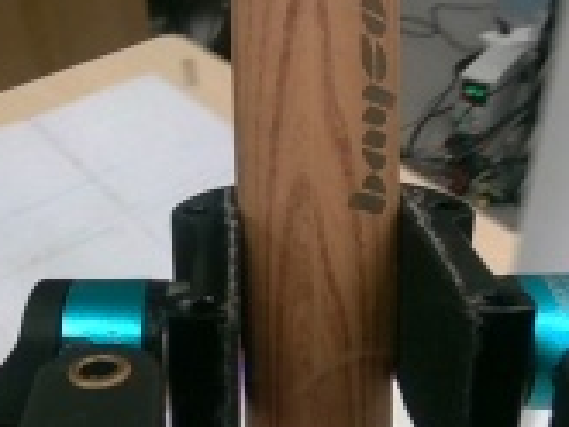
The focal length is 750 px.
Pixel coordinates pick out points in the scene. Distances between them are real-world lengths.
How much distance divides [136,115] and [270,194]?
1.988ft

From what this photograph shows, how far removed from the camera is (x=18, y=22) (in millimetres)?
1965

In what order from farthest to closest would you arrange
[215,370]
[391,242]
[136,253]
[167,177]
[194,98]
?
[194,98] → [167,177] → [136,253] → [391,242] → [215,370]

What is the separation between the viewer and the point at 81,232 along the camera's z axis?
21.56 inches

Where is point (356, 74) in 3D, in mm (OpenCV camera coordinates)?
(9, -17, 92)

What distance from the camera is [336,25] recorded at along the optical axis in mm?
91

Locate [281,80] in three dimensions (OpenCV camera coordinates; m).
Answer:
(-0.001, -0.016, 0.092)

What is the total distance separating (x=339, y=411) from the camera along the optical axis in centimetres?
9.4

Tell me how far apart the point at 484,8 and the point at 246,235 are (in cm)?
249.6

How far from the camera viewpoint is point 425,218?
0.307 feet

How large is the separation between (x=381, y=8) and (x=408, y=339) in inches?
1.62

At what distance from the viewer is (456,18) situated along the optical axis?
237.0 centimetres

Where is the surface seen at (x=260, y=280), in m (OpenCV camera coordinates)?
(-0.003, 0.008, 0.094)

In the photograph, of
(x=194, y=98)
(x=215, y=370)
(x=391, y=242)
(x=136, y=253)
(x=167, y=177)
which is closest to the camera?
(x=215, y=370)

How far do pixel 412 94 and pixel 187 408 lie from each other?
201.0 cm

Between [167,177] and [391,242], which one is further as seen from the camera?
[167,177]

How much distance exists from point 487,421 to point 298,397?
24 mm

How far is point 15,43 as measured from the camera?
1.986 meters

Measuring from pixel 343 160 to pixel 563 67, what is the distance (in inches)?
4.88

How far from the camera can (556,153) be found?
0.207 m

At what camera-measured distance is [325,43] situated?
3.57 inches

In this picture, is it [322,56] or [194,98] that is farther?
[194,98]

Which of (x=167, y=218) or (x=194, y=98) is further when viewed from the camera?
(x=194, y=98)
